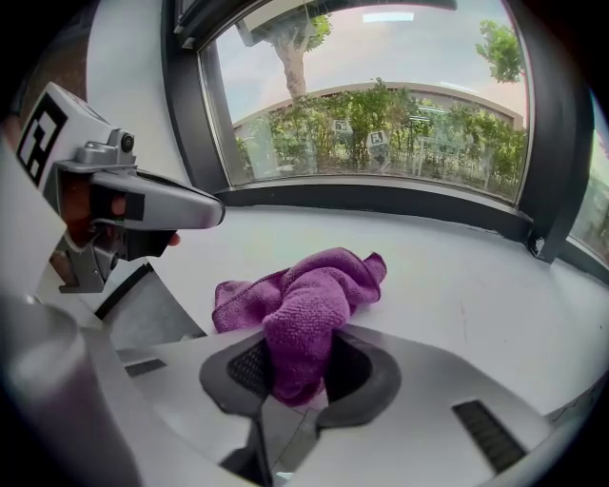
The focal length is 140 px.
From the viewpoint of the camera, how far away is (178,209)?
78 mm

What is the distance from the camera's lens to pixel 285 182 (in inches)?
13.66

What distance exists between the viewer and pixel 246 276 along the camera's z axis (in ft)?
0.608

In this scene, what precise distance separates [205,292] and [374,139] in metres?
0.425

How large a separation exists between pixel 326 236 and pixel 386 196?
135 mm

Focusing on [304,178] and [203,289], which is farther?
[304,178]

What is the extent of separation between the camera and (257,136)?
1.230 ft

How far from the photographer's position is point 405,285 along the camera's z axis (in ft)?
0.439

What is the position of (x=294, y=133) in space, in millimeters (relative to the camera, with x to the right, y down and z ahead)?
(-30, -302, 326)

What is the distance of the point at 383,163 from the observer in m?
0.274

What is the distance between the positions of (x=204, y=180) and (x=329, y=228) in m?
0.453

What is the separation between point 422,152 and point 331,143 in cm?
20.7

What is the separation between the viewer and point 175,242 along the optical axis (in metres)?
0.117

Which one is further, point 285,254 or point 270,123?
point 270,123

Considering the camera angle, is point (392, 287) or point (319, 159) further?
point (319, 159)

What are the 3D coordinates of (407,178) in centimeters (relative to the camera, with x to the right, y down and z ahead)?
(22.2, -14.8, 25.8)

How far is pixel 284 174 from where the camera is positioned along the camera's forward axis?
0.404 m

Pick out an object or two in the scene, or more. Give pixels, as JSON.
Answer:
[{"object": "white sill", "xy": [457, 285]}, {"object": "crumpled purple microfibre cloth", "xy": [306, 290]}]
